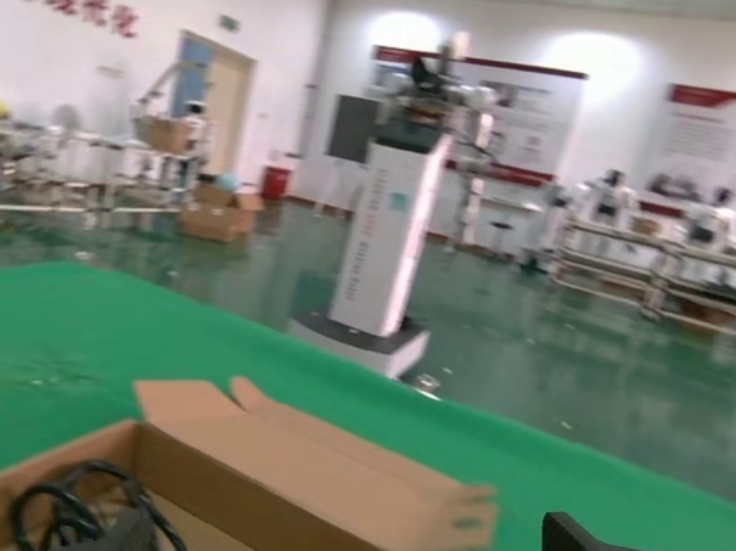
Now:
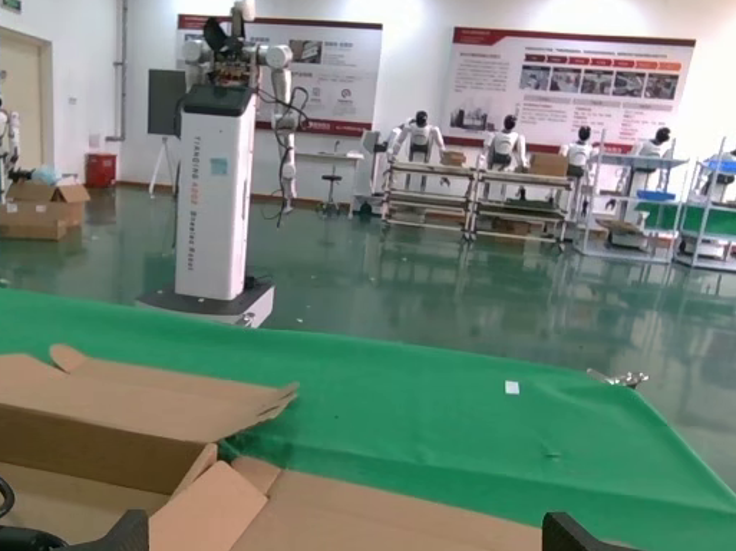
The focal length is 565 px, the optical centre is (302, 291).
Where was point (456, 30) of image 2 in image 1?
[675, 88]
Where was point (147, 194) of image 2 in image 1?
[312, 212]
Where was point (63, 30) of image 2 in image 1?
[269, 51]
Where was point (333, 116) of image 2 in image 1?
[515, 163]
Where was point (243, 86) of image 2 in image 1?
[436, 124]
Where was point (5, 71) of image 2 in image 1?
[213, 83]
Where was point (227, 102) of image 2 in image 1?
[418, 139]
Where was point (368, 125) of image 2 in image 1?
[550, 176]
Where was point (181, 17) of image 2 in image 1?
[378, 49]
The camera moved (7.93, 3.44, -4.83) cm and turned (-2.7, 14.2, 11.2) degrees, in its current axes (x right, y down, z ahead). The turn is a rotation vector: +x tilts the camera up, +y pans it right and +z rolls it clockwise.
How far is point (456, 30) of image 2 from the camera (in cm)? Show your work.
Match in image 1: (675, 88)
Lens distortion: small
Corrected for the turn = (675, 88) rotated by (2.7, -14.2, -11.2) degrees = (462, 32)
Disparity in x = 462 − 456 = 6 px, too small to triangulate
Depth ≈ 622.3 cm
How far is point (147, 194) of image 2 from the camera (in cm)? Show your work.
Match in image 1: (312, 212)
Lens distortion: small
Corrected for the turn = (312, 212) rotated by (2.7, -14.2, -11.2) degrees = (151, 195)
Disparity in x = 151 − 147 = 4 px, too small to triangulate
Depth ≈ 714.7 cm
